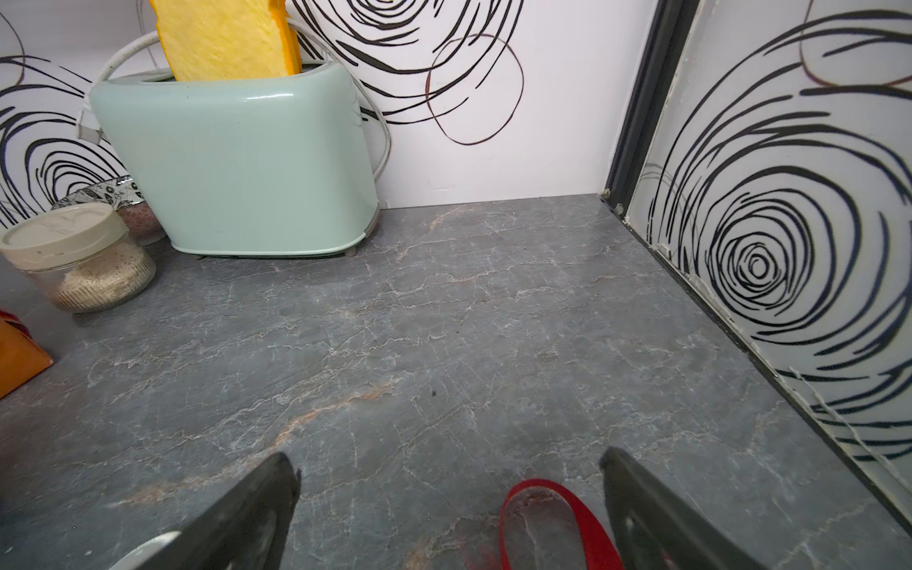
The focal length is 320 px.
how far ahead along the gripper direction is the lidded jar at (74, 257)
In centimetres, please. Close to 19.1cm.
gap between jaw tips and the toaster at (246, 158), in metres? Close to 0.297m.
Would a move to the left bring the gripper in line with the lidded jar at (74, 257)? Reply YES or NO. YES
